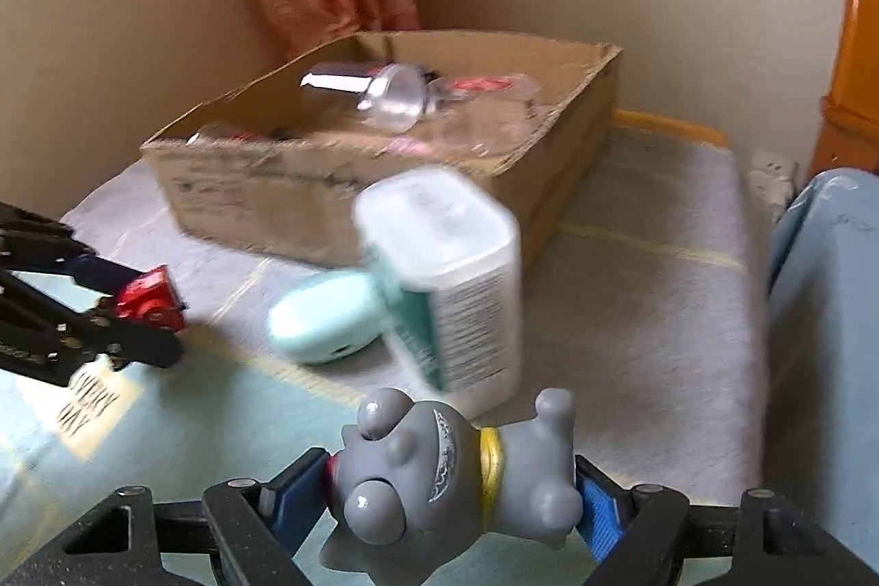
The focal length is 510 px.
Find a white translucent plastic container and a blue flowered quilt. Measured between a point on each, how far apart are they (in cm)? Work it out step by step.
White translucent plastic container: pixel (440, 244), depth ~ 16.3 cm
Blue flowered quilt: pixel (866, 436), depth ~ 28.7 cm
Difference across the image ~ 33.5 cm
Depth difference = 28.7 - 16.3 = 12.4 cm
Total distance = sqrt(difference across the image**2 + depth difference**2) = sqrt(33.5**2 + 12.4**2) = 35.7 cm
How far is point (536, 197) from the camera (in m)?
0.238
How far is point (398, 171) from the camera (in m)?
0.209
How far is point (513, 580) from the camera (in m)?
0.165
